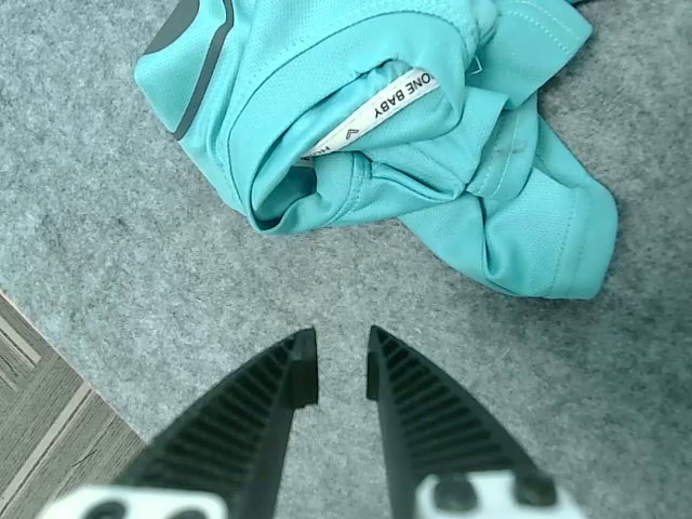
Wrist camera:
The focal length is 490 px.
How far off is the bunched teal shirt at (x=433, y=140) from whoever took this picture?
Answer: 7.1 inches.
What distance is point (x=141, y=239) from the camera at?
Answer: It's 9.8 inches away.
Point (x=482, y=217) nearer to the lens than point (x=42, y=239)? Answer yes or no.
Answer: yes
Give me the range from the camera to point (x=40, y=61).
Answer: It's roughly 10.3 inches from the lens.
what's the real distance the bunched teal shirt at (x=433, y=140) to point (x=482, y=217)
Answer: Around 1.7 inches, point to point.
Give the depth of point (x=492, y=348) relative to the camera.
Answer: 8.3 inches from the camera.
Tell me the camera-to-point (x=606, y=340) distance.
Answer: 7.9 inches from the camera.
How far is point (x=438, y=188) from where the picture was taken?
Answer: 7.5 inches from the camera.
